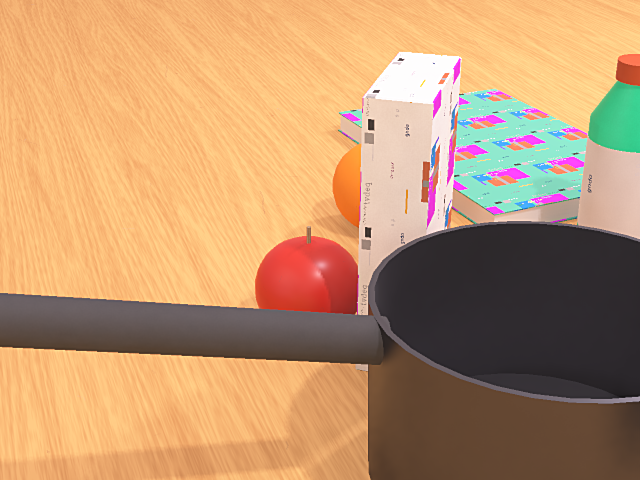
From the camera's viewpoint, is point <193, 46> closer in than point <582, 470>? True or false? False.
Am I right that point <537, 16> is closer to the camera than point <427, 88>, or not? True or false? False.
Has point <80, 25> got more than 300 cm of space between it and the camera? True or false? False.
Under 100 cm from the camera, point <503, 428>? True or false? True.
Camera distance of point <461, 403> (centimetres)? 43.6 cm.
